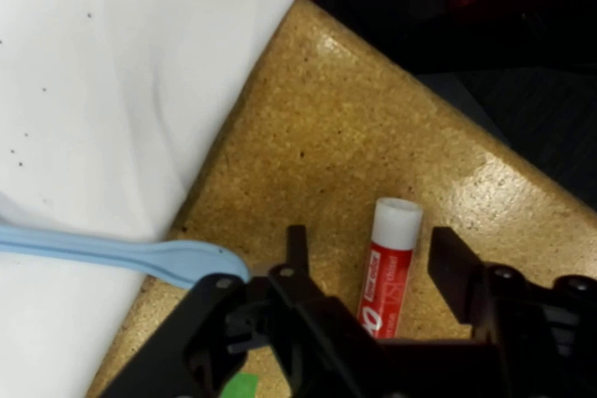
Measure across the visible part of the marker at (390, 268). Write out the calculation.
True size ≈ 1.5 cm
Opposite edges: (367, 264), (408, 272)
Size in pixels = √((408 − 367)² + (272 − 264)²) = 42 px
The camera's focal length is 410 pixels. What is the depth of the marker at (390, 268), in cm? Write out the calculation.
Depth = focal length × true size ÷ size in pixels = 410 × 1.5 ÷ 42 = 14.6 cm
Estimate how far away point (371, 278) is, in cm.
15.4
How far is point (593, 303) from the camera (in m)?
0.109
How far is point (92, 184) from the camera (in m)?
0.148
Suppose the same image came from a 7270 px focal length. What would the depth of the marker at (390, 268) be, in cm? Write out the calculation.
Depth = focal length × true size ÷ size in pixels = 7270 × 1.5 ÷ 42 = 259.6 cm
